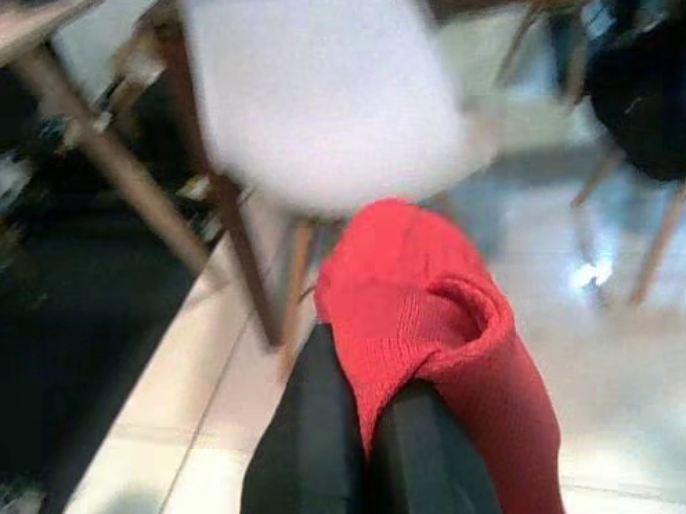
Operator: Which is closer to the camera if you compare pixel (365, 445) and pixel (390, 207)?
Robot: pixel (365, 445)
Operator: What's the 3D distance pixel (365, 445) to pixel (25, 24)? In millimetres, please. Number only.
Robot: 1001
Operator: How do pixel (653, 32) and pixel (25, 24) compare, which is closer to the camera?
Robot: pixel (25, 24)
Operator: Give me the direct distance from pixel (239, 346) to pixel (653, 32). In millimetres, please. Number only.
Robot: 967
